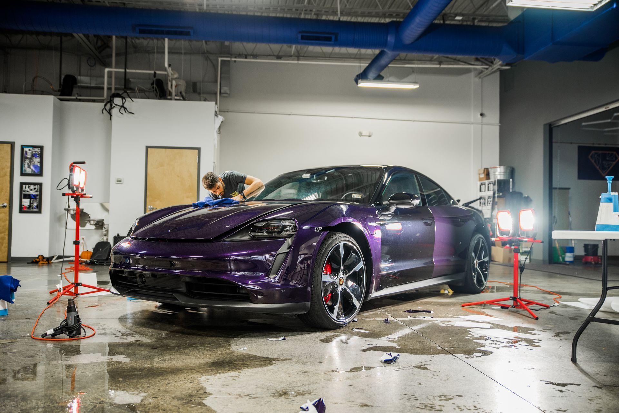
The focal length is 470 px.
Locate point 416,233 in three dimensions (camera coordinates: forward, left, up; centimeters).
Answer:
(407, -92, -23)

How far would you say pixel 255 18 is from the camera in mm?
8320

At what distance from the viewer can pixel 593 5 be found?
5891 mm

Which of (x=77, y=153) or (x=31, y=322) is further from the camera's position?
(x=77, y=153)

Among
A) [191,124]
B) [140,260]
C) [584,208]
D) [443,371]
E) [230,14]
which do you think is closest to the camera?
[443,371]

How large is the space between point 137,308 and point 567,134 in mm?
11198

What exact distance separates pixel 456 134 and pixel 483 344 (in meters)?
11.4

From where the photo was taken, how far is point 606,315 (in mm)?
4090

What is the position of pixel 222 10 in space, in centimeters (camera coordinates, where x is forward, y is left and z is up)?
(1070, 196, 442)

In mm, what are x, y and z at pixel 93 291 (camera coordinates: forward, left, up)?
(4777, 2178, -860)

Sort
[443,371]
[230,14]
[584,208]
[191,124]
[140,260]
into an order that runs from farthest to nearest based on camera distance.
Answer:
1. [584,208]
2. [191,124]
3. [230,14]
4. [140,260]
5. [443,371]

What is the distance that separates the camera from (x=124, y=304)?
4238 millimetres

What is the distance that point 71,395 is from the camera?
1.91 m

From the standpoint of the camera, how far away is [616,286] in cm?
315

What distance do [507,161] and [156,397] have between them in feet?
42.2

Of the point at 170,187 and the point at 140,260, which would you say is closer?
the point at 140,260

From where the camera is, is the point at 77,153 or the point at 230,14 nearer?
the point at 230,14

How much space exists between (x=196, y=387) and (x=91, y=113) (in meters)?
9.69

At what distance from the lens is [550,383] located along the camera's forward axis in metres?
2.20

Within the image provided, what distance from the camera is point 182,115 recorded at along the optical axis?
9945 mm

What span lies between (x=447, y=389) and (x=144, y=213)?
28.8ft

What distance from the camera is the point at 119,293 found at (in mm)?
3193

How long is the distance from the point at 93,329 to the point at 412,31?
23.2 ft
